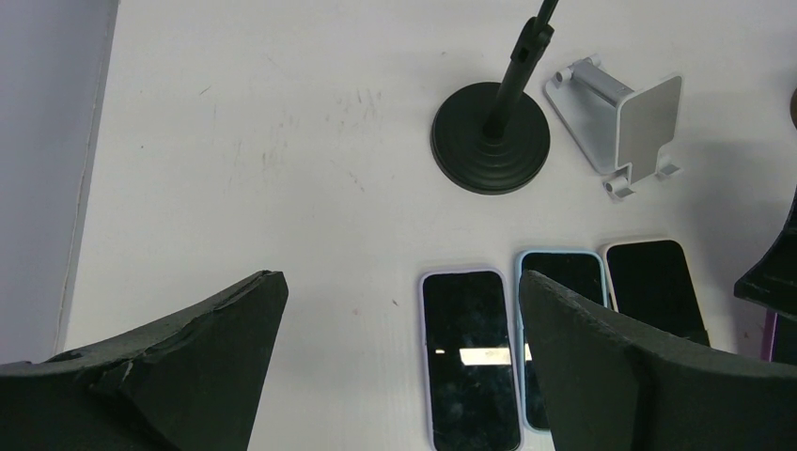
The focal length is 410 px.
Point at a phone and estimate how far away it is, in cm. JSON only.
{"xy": [472, 399], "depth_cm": 33.0}
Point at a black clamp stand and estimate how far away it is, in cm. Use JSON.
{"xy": [491, 133], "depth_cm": 37.4}
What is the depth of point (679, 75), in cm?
32.4
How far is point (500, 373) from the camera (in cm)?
33.5
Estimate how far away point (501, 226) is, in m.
0.378
